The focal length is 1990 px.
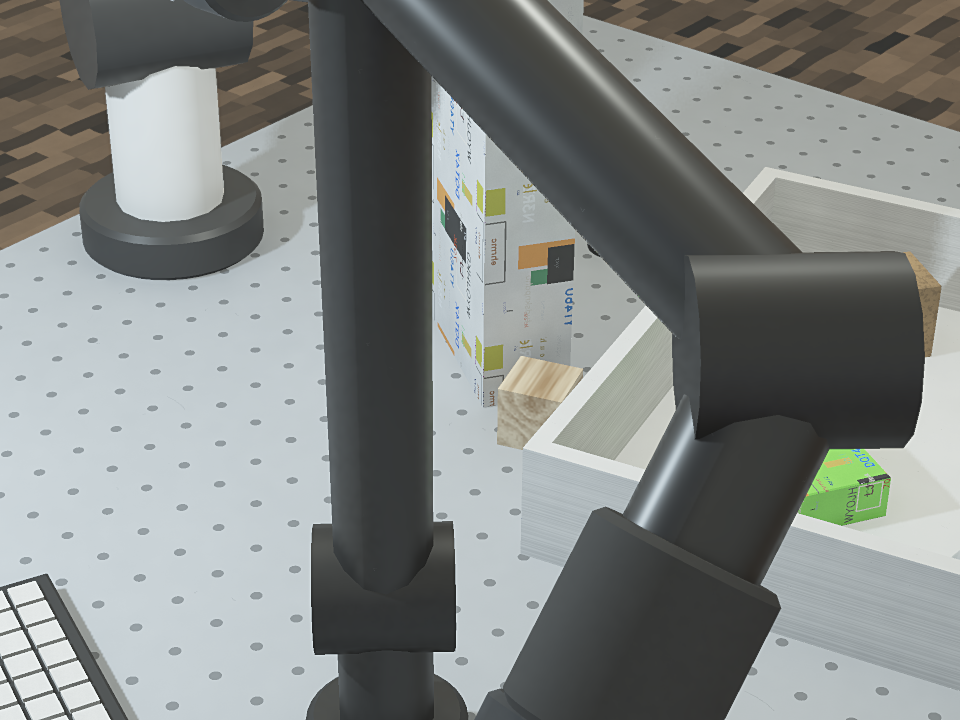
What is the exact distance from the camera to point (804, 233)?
4.662 feet

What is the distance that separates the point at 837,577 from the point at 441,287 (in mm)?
396

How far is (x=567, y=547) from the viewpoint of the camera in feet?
3.743

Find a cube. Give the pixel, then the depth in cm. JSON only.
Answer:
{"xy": [531, 398], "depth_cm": 122.8}

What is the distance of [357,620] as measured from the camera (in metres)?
0.923

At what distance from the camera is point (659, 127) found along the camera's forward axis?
0.646m

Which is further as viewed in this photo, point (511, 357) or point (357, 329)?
point (511, 357)

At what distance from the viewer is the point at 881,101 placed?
3336mm

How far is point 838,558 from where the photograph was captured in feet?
3.465

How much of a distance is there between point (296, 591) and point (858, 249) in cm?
51.0

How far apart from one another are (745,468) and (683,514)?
0.023 meters

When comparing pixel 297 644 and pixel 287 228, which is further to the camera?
pixel 287 228

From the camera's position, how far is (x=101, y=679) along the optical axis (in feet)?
3.423

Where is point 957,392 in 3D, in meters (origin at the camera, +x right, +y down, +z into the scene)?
(0.314, 0.021, 1.305)

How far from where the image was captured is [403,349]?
2.745 feet

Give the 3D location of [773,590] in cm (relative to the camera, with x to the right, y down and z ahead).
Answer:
(16.1, 12.6, 108.7)

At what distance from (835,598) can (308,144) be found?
27.99 inches
